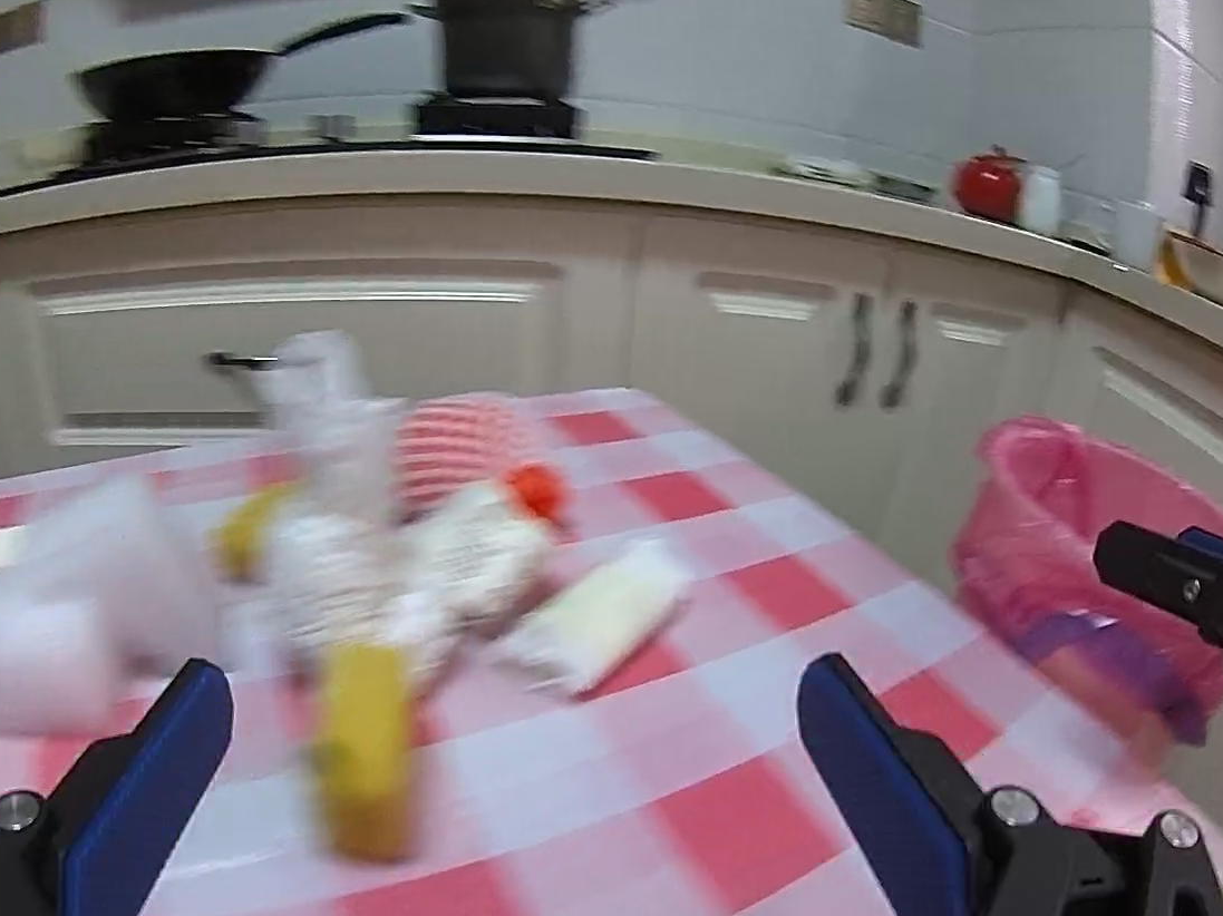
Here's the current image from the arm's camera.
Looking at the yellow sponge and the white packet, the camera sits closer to the yellow sponge.
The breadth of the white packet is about 0.043 meters.
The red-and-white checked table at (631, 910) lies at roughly 0.187 meters from the camera.
